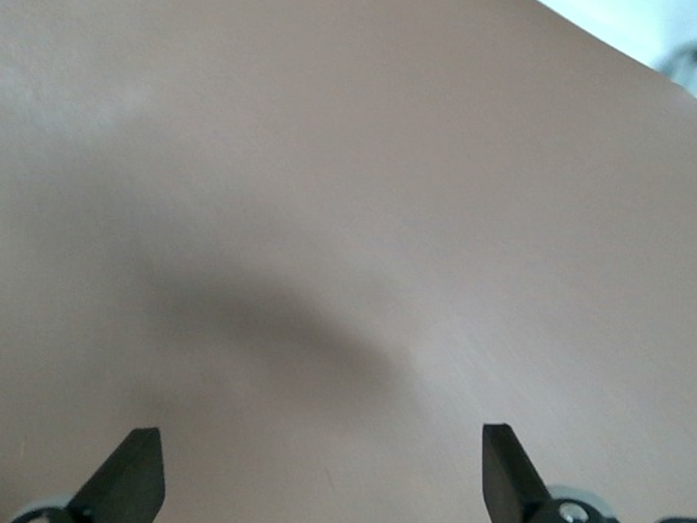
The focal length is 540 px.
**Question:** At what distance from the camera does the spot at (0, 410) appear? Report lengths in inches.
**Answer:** The spot at (0, 410) sits about 11.2 inches away.

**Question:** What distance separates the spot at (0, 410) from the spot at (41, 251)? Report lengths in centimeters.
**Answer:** It's about 8.3 centimeters.

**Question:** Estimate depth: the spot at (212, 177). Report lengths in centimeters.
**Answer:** Maybe 29.5 centimeters.

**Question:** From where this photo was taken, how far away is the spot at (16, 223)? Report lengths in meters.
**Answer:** 0.294 meters.

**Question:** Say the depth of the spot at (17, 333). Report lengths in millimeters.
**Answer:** About 288 millimeters from the camera.

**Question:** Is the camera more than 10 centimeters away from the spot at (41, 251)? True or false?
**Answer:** True.

